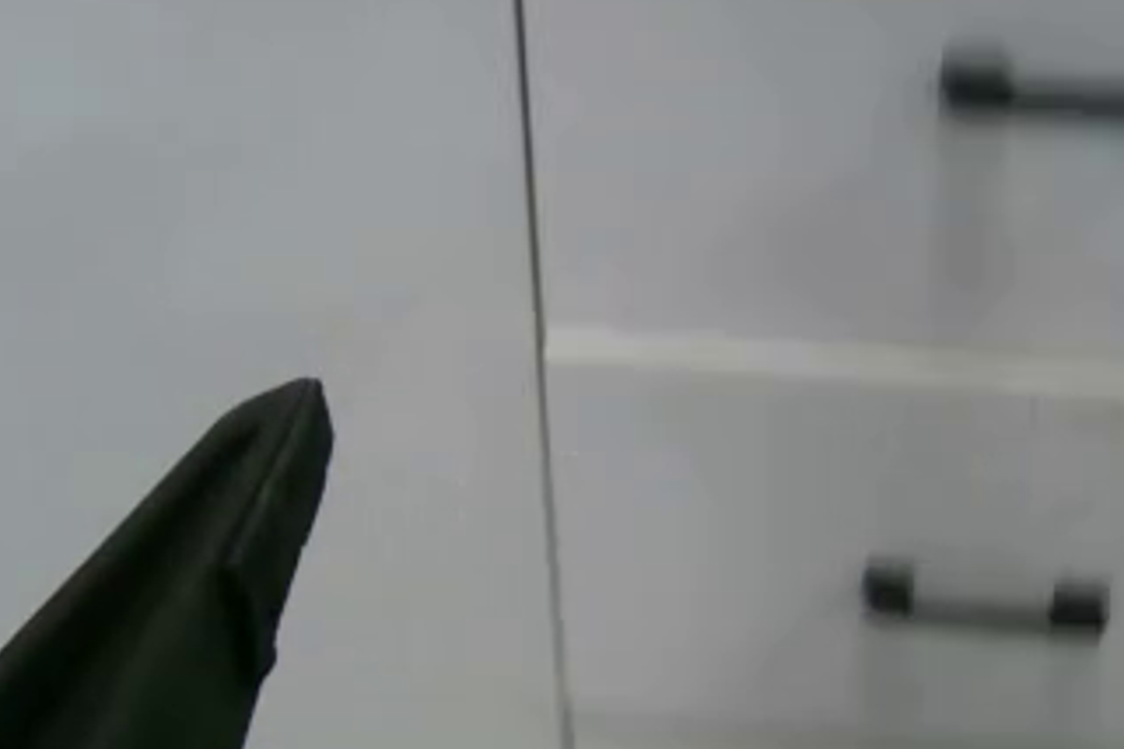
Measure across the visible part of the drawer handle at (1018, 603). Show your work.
Actual size ≈ 10.4 cm
Endpoints: (861, 586), (1108, 613)
Size in pixels = √((1108 - 861)² + (613 - 586)²) = 248 px
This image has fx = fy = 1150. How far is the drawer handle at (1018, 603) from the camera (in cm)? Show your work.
Depth = focal length × actual size / size in pixels = 1150 × 10.4 / 248 = 48.2 cm
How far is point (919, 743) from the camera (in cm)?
56.2
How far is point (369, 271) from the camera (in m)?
0.418
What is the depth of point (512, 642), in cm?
53.5
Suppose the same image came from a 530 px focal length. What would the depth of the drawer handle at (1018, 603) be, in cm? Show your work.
Depth = focal length × actual size / size in pixels = 530 × 10.4 / 248 = 22.2 cm
